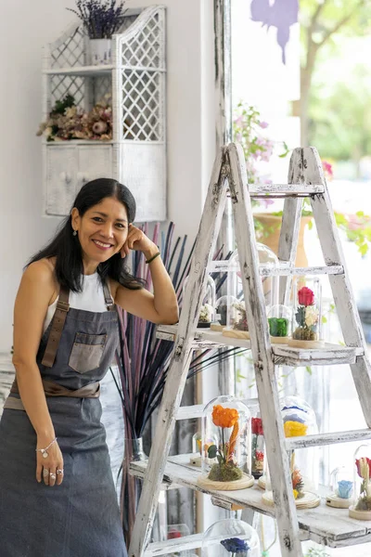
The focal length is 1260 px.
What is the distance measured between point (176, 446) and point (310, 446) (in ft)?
7.12

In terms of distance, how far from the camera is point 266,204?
4.90 m

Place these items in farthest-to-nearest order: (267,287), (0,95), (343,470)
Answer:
(0,95), (267,287), (343,470)

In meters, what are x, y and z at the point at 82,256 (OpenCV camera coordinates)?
(-0.31, -0.07, 3.82)

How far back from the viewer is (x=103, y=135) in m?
5.05

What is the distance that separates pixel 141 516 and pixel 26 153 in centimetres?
237

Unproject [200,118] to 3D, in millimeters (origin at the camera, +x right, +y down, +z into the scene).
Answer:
(61, -641, 5062)

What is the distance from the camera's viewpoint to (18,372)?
11.8 feet

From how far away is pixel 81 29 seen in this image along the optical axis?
212 inches

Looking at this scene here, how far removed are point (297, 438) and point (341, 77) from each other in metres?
1.67

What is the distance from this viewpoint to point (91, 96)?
18.3 feet

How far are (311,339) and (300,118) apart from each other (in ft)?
5.55

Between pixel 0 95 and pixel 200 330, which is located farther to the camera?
pixel 0 95

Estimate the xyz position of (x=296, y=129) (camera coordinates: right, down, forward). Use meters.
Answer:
(0.41, -0.56, 4.71)

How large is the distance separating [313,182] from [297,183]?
0.27 feet

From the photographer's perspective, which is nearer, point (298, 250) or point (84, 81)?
point (298, 250)

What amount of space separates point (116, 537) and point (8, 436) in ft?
1.56

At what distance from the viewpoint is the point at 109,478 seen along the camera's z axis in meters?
3.96

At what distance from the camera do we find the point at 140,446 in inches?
182

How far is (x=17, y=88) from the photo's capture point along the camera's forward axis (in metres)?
5.56

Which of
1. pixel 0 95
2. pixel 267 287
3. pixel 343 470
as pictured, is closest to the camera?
pixel 343 470

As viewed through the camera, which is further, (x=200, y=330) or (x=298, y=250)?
(x=298, y=250)

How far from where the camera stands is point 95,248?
371 centimetres
